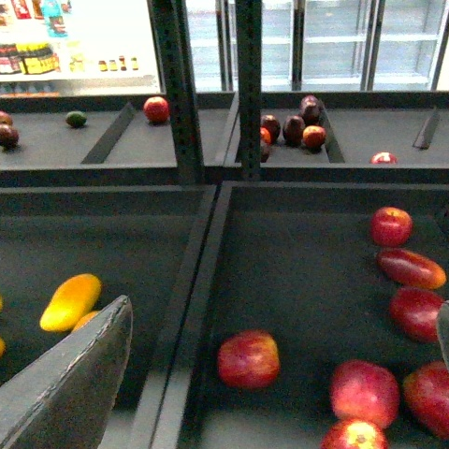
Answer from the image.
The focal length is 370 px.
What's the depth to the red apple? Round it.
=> 49 cm
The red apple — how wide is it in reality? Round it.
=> 8 cm
